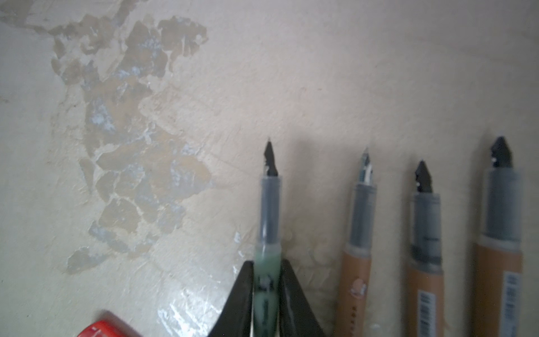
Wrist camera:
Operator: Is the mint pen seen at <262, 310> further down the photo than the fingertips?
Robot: yes
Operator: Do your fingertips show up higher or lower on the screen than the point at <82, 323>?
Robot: higher
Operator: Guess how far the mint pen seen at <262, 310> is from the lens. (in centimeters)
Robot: 7.7
